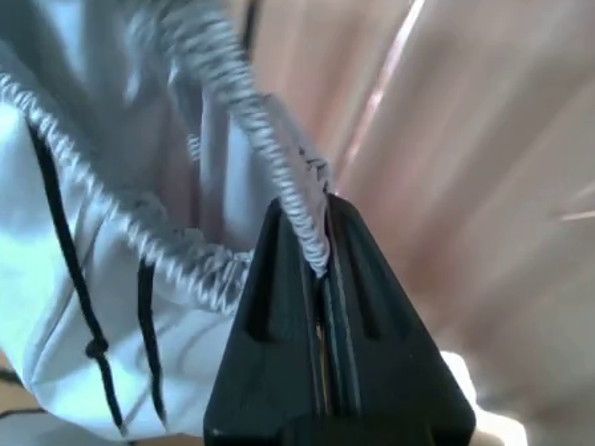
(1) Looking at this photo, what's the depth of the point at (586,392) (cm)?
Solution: 89.5 centimetres.
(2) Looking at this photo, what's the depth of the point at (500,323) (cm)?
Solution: 93.7 centimetres.
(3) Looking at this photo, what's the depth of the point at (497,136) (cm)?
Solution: 67.8 centimetres.
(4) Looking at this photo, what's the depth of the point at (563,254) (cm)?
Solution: 74.1 centimetres.
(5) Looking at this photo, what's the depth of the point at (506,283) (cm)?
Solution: 85.8 centimetres.
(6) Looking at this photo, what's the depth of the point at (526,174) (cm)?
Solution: 69.5 centimetres.
